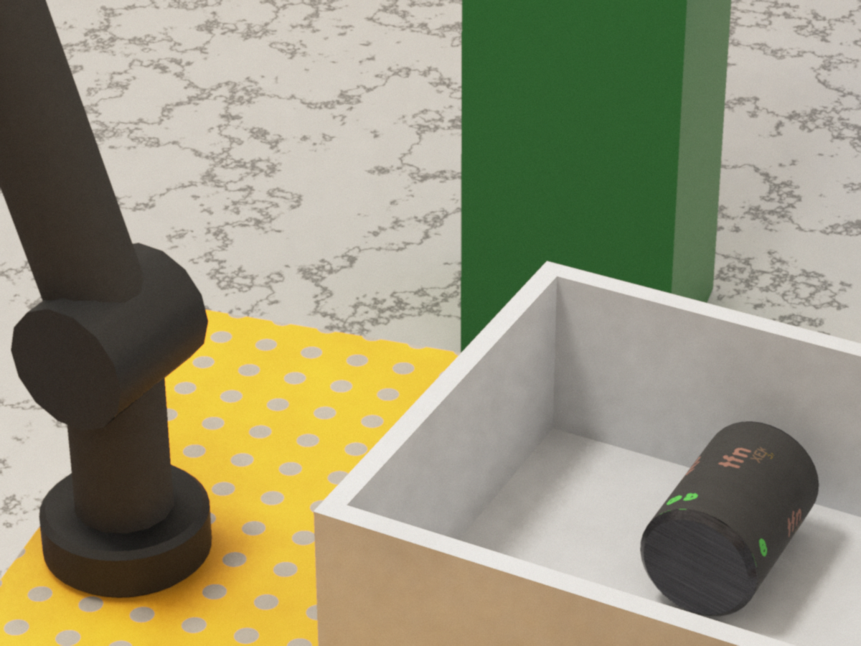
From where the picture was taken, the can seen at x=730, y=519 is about 1.53 m away.
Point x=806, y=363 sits 1.61 m from the camera.
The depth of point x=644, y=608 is 1.38 m.
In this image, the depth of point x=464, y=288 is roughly 3.26 m.
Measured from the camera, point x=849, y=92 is 3.95 m away.
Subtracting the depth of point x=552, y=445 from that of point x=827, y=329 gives 1.69 m.
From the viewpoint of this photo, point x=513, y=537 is 1.63 m away.
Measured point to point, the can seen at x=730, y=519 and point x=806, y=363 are 0.13 m apart.
